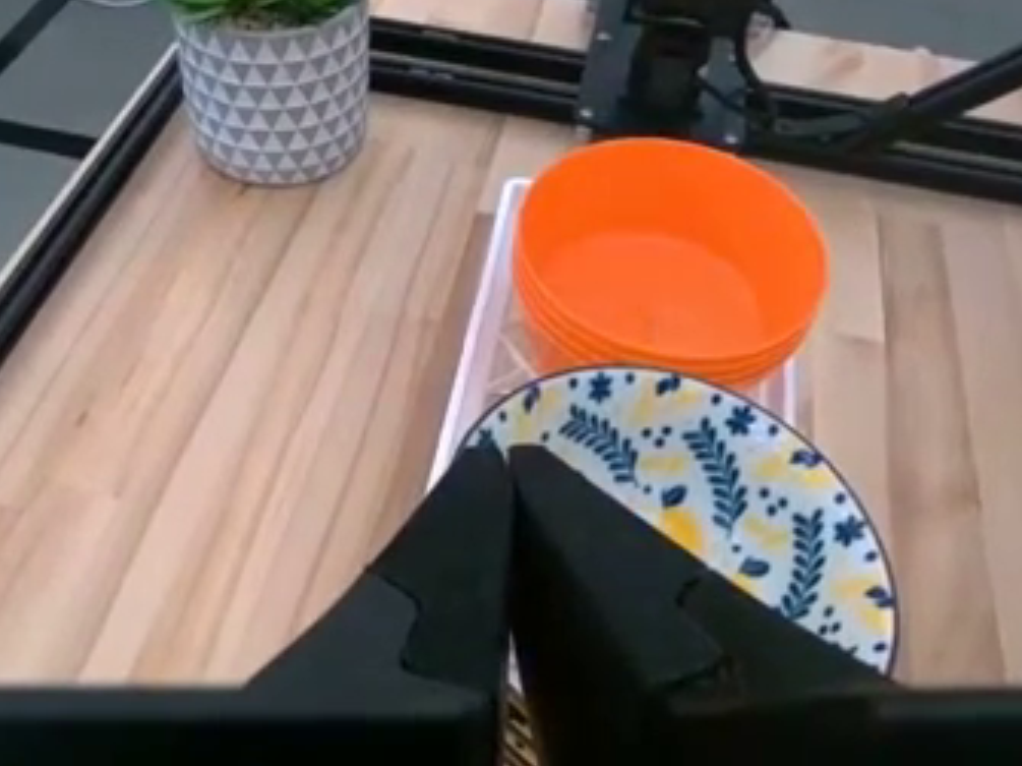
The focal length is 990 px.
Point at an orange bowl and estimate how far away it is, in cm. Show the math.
Location: (669, 273)
Edges: (515, 239), (825, 272)
Apparent size = sqrt((825 - 515)^2 + (272 - 239)^2) = 312 px
Real size ≈ 11.9 cm
Distance = focal length * real size / apparent size = 990 * 11.9 / 312 = 37.8 cm
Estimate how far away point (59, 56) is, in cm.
234.6
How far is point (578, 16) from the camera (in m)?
0.864
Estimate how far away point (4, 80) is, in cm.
227.6
